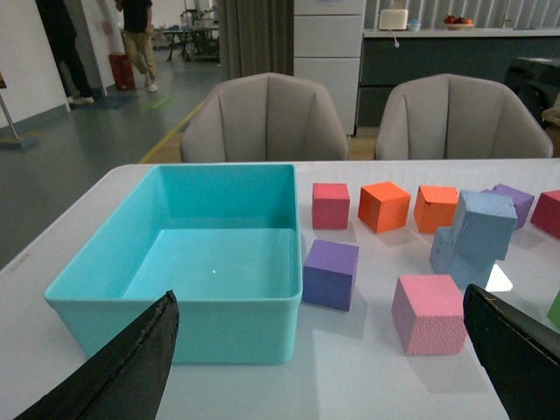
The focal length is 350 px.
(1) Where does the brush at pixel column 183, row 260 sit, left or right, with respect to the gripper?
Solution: no brush in view
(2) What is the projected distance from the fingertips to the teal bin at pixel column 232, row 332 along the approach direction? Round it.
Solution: 6 inches
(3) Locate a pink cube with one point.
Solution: column 427, row 312
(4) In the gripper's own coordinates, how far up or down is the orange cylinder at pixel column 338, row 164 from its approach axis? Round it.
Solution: orange cylinder not visible
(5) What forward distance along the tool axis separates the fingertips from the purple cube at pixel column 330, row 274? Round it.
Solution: 9 inches
